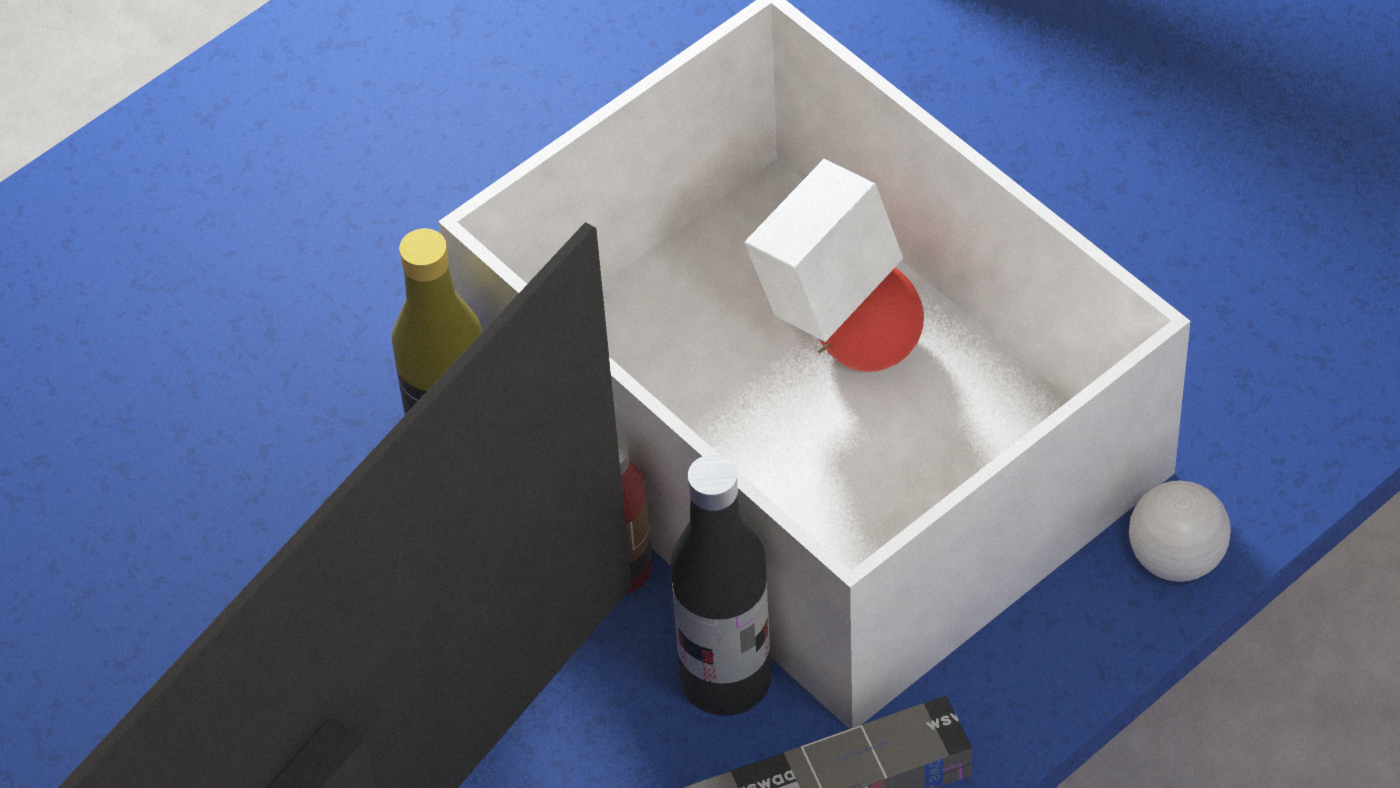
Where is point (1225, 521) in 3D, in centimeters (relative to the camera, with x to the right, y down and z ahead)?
(34.6, 8.4, 249.9)

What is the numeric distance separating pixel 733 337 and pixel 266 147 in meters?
0.391

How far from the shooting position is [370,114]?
2805 mm

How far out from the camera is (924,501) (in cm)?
257.5

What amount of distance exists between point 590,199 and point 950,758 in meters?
0.479

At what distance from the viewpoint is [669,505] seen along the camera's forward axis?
8.180 ft

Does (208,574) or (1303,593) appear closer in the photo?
(208,574)

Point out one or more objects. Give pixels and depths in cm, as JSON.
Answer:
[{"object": "box", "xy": [824, 249], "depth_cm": 252.1}, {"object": "bottle", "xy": [720, 597], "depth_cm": 237.2}]

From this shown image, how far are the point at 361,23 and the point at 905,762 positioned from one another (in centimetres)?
78.1

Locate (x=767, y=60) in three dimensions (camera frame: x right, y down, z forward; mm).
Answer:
(47, -234, 2669)

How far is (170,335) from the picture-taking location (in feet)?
8.825

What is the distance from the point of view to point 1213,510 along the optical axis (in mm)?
2492

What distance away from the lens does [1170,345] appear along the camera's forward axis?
244.9 cm

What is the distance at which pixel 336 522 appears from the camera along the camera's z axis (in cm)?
206.0

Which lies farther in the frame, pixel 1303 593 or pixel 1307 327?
pixel 1303 593

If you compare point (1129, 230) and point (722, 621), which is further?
point (1129, 230)

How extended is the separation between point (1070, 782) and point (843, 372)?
0.654m

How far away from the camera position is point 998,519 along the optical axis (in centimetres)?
242.8
